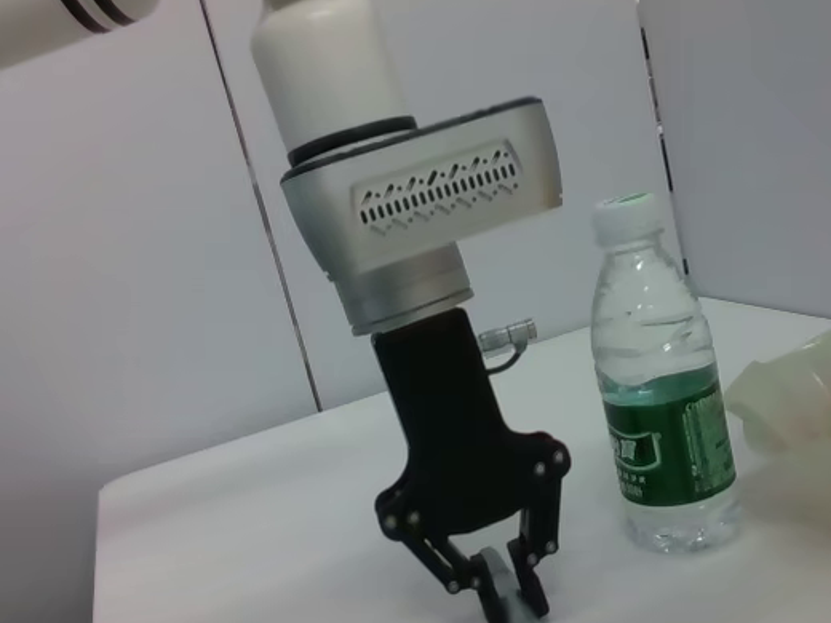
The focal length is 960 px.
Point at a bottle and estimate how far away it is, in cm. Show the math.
Location: (664, 401)
Endpoints: (622, 199), (692, 550)
Apparent size = √((692 - 622)² + (550 - 199)²) = 358 px
Physical size ≈ 17.9 cm
Distance = focal length × physical size / apparent size = 960 × 17.9 / 358 = 48.0 cm
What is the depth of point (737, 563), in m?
0.472
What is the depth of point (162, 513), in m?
0.722
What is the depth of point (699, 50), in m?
0.889
